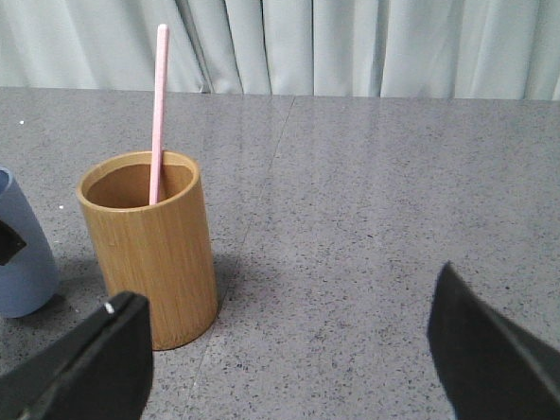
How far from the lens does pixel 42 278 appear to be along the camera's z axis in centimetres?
36.3

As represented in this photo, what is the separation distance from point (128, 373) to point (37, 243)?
295 millimetres

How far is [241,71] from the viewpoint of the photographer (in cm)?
76.1

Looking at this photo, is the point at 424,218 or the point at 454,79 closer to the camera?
the point at 424,218

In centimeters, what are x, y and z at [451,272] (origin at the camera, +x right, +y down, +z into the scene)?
(4.0, 1.5, 11.1)

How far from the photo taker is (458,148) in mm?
599

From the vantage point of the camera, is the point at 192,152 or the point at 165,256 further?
the point at 192,152

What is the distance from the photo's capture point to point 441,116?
2.231 feet

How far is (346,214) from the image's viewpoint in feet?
1.622

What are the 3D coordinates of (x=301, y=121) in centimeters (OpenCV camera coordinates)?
(3.2, -13.1, 68.6)

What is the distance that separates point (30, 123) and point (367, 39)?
532 mm

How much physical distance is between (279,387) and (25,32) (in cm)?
76.2

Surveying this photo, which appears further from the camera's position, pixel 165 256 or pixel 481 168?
pixel 481 168

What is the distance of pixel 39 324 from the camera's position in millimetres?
385

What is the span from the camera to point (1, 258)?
12.81 inches

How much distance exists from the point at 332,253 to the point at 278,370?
5.38 inches

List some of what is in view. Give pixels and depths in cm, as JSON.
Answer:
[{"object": "tan bamboo holder", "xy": [153, 253], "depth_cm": 30.7}]

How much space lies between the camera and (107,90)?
0.816 metres
